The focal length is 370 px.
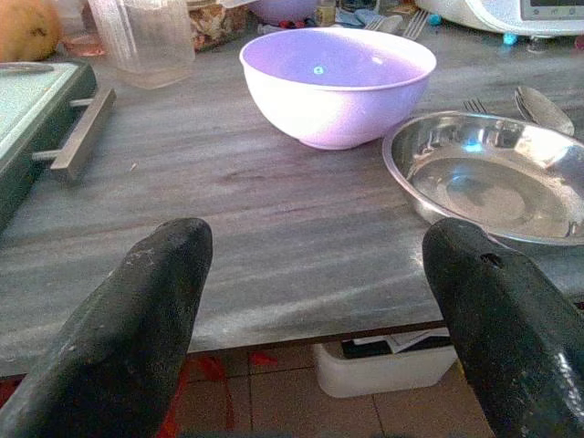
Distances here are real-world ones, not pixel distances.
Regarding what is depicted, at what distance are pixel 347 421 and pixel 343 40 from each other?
2.460ft

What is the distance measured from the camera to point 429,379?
797 mm

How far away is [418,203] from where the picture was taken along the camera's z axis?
0.19 meters

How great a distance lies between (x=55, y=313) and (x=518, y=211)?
256 millimetres

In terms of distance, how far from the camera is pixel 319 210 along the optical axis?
0.721 feet

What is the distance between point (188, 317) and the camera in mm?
83

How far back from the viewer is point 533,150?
0.25 m

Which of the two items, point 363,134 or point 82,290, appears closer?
point 82,290

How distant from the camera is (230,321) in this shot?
0.531 feet

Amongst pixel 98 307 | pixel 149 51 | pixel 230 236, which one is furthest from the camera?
pixel 149 51

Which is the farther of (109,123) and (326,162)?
(109,123)

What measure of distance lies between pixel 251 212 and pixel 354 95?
0.301 feet

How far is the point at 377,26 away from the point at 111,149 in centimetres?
43.1

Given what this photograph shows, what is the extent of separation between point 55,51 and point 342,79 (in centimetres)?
36.7

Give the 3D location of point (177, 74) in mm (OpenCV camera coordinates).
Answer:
(-119, -147, 374)

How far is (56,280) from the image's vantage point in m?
0.18

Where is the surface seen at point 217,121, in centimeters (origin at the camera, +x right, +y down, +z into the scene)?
(-6.4, -8.1, 30.8)

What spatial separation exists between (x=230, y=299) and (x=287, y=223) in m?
0.06

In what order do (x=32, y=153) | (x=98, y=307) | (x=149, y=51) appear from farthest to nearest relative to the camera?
(x=149, y=51)
(x=32, y=153)
(x=98, y=307)

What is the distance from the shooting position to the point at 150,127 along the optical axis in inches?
11.82

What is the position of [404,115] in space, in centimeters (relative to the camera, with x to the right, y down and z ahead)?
(7.6, -6.9, 24.6)

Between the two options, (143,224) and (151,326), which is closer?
(151,326)

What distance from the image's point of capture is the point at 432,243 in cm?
9.5
